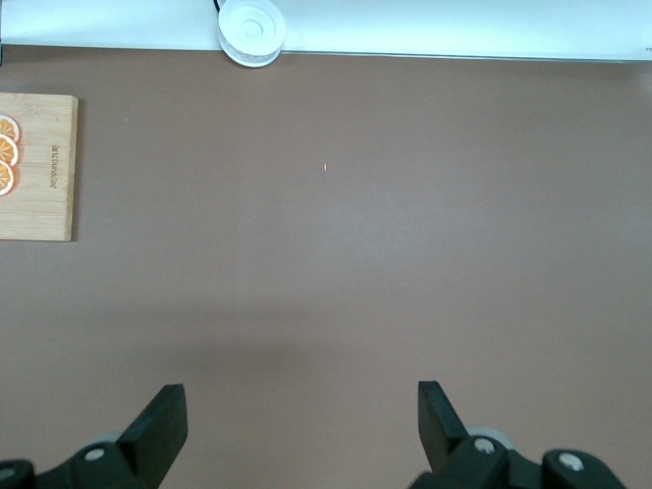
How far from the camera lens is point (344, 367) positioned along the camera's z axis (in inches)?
25.36

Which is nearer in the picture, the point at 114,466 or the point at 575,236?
the point at 114,466

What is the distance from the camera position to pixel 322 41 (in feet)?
2.130

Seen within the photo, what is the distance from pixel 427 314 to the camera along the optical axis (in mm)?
648

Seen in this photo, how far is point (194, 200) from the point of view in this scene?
2.124 feet

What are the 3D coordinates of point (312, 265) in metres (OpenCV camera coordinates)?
(-0.027, 0.032, 0.647)

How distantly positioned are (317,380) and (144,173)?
444 mm

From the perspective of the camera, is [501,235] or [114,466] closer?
[114,466]

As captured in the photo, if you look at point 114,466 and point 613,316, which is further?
point 613,316

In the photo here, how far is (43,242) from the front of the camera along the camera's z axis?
0.642 meters

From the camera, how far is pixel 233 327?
644 mm

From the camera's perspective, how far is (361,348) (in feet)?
2.117

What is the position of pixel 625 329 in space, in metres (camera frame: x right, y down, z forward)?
(0.494, 0.139, 0.650)

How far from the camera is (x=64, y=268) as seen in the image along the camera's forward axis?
642 millimetres

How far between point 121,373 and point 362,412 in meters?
0.398

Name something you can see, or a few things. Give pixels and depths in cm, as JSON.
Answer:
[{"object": "white roll", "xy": [251, 22], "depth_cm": 61.4}]

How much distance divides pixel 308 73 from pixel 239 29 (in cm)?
12.5

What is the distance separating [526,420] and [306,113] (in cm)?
62.4
